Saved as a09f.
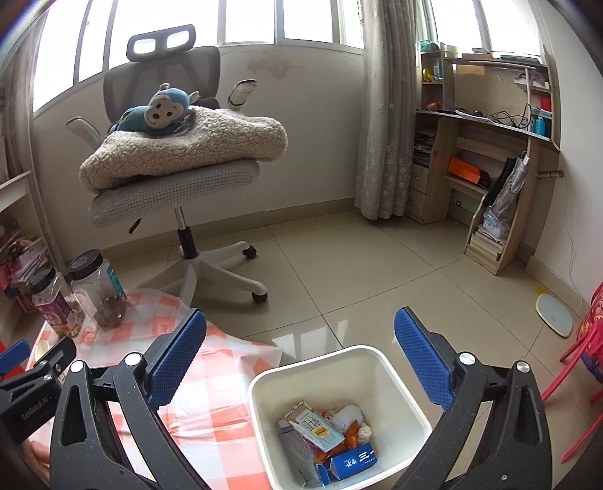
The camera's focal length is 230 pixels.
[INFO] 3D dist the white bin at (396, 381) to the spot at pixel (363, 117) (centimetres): 126.4
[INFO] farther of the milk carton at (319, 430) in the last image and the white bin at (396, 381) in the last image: milk carton
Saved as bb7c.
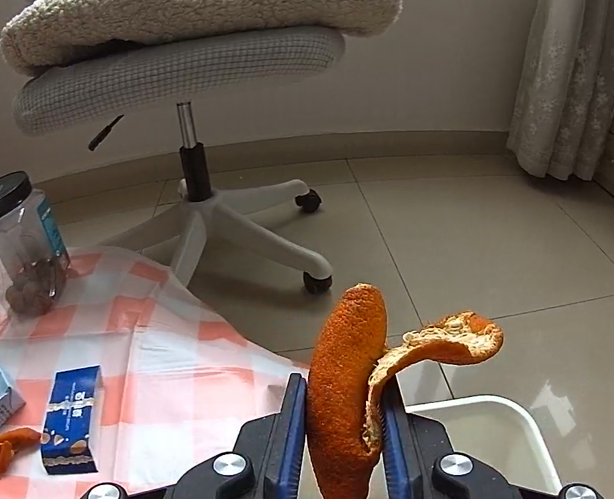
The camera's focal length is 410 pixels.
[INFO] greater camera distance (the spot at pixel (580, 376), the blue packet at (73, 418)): spot at pixel (580, 376)
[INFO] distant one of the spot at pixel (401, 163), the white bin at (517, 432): spot at pixel (401, 163)
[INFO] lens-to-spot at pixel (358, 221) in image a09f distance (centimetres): 140.1
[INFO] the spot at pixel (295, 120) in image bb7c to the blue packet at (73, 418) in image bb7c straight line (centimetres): 113.6
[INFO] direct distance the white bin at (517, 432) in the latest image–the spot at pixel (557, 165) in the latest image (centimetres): 111.1
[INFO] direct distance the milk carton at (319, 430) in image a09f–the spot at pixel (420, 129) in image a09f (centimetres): 158.8
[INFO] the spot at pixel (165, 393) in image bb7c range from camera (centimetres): 34.5
